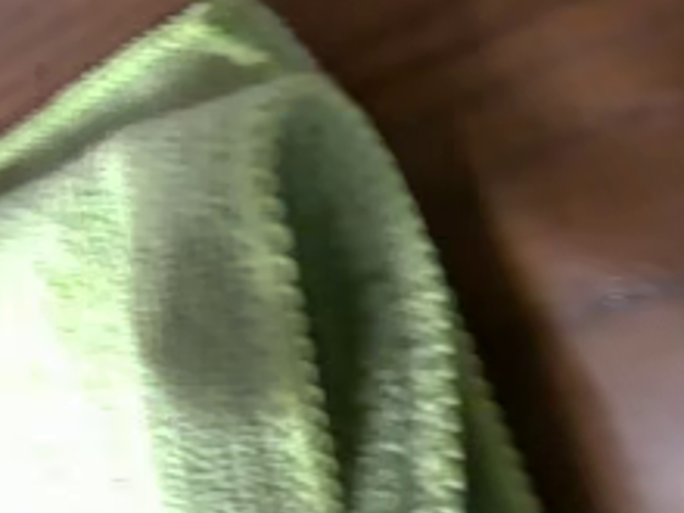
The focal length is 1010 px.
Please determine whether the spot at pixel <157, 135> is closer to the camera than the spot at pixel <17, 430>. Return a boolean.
True

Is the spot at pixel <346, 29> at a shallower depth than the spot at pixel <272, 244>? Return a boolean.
False

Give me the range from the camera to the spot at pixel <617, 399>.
~10.9 cm.

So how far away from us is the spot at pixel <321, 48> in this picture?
~12.7 cm.

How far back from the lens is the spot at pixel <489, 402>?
~11.3 cm.

